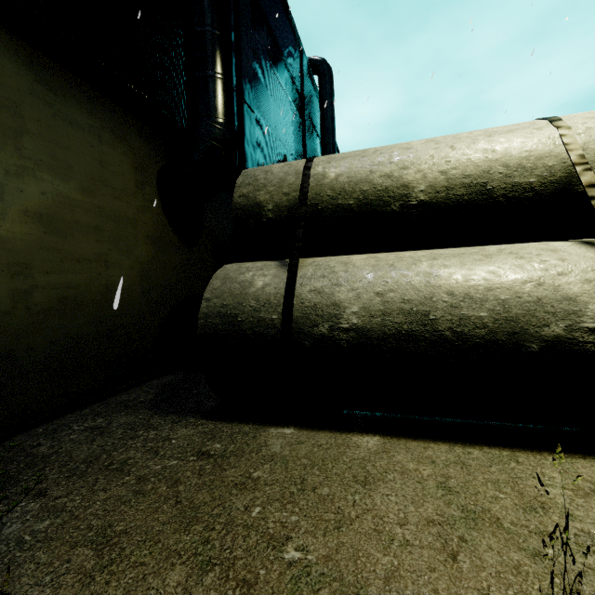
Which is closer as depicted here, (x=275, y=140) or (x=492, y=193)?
(x=492, y=193)

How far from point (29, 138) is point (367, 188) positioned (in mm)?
4442

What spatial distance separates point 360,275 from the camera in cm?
336

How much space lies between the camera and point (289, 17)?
14.8 m

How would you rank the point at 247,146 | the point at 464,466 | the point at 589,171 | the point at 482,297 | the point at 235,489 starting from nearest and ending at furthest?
the point at 235,489 < the point at 464,466 < the point at 482,297 < the point at 589,171 < the point at 247,146

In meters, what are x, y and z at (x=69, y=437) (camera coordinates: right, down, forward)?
(-2.52, 1.55, 3.29)

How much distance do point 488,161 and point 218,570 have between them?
15.2 ft

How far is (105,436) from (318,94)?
77.8ft

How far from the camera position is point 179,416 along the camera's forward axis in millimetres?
3725

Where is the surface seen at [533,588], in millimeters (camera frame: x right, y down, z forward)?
(1181, 1456, 1491)

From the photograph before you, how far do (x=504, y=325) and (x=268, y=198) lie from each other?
337cm

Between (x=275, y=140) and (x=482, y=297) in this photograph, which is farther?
(x=275, y=140)

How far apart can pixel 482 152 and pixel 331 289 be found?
2580 millimetres

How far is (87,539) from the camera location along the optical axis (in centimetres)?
189

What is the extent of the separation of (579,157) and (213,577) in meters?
4.95

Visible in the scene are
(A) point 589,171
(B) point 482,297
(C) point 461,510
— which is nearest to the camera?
(C) point 461,510

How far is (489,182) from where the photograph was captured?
358cm

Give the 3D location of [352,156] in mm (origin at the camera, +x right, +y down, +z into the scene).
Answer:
(805, -2049, 4328)

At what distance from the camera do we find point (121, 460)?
9.14 ft

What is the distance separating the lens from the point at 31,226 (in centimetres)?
383

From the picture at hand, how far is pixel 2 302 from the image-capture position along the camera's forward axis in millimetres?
3518

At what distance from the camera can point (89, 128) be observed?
4.63m

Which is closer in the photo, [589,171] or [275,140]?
[589,171]
